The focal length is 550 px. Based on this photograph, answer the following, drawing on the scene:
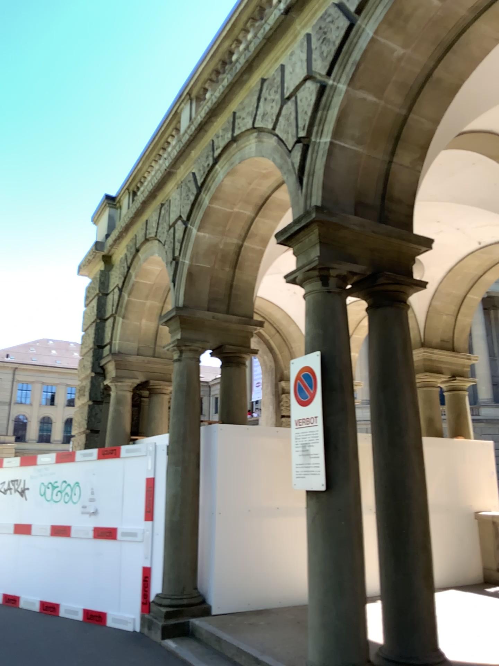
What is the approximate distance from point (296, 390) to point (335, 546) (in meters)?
1.14

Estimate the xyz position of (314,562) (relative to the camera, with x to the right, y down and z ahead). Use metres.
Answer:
(0.45, 1.63, 3.90)

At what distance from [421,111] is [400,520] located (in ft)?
11.2

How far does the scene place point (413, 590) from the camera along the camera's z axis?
4.08 m

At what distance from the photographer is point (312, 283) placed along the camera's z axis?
445 cm

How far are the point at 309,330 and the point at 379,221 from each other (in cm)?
125

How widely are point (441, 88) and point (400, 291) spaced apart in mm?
1779

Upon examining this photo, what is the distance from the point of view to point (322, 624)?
12.5ft

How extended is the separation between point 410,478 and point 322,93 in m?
3.20

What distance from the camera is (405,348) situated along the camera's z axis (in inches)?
182

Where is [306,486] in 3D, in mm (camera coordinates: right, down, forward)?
(407, 1125, 3998)

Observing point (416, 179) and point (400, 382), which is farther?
point (416, 179)

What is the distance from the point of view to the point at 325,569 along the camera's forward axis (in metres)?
3.85

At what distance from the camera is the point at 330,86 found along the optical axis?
453 cm

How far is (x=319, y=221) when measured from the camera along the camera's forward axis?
445 cm

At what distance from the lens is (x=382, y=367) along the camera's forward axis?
15.2 ft

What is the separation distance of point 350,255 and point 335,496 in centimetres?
196

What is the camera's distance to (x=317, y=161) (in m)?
4.59

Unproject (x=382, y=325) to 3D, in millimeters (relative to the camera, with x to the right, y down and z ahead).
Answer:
(1118, -50, 4688)
